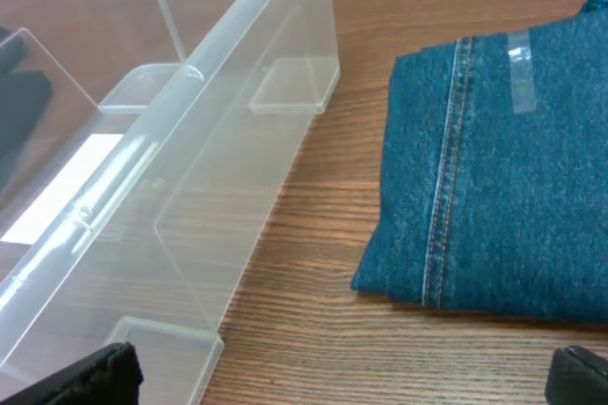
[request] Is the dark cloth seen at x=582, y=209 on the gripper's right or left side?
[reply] Right, as far as I can tell.
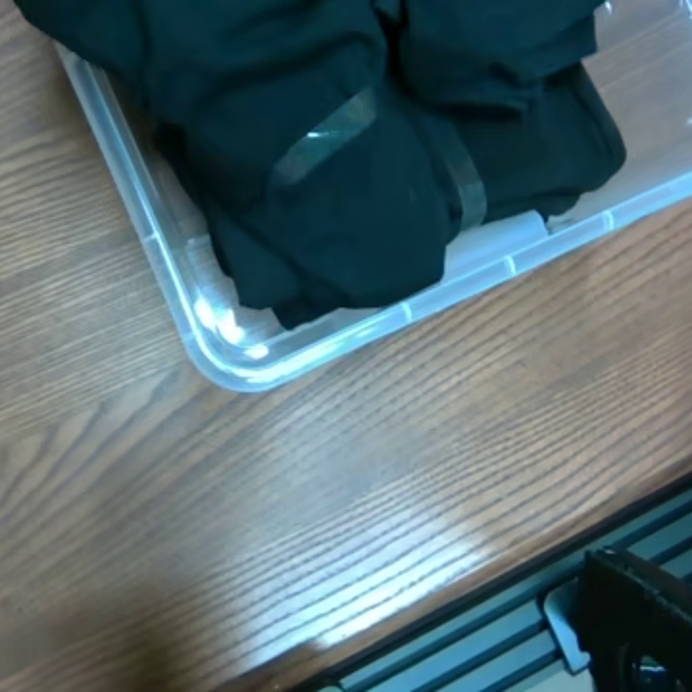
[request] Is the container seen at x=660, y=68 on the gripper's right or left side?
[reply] Right, as far as I can tell.
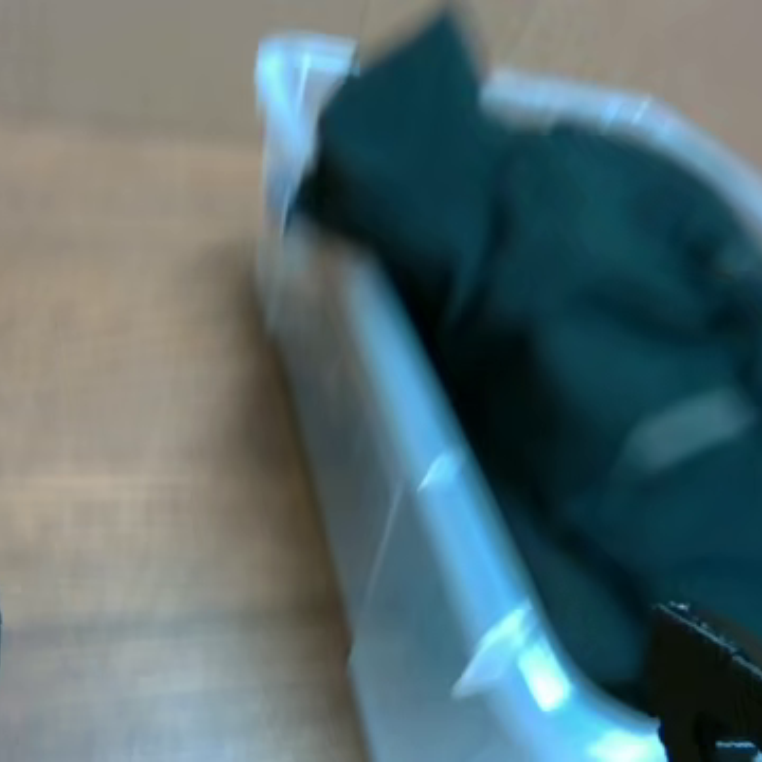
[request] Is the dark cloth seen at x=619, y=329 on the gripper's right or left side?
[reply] Right, as far as I can tell.
